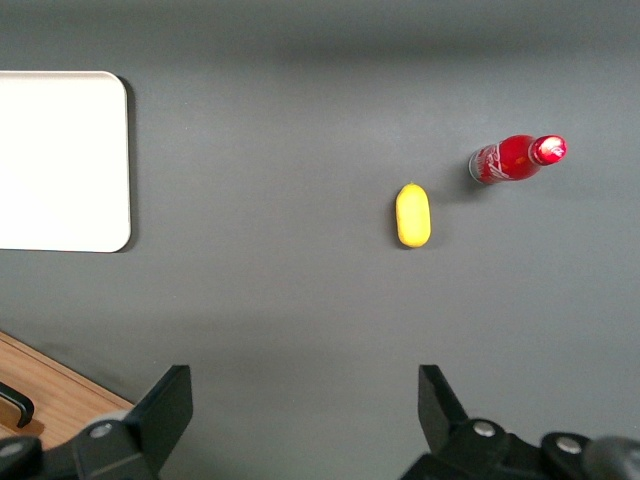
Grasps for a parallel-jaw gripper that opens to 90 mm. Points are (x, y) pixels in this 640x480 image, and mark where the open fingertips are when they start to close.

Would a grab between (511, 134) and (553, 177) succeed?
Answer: Yes

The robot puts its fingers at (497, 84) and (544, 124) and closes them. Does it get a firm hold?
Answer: No

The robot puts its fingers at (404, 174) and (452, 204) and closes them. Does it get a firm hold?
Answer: No

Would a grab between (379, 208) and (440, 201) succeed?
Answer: Yes

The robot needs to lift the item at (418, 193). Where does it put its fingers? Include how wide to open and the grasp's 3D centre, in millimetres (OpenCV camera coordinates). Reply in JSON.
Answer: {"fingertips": [[387, 217], [433, 213]], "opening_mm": 64, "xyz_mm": [120, -35, 536]}

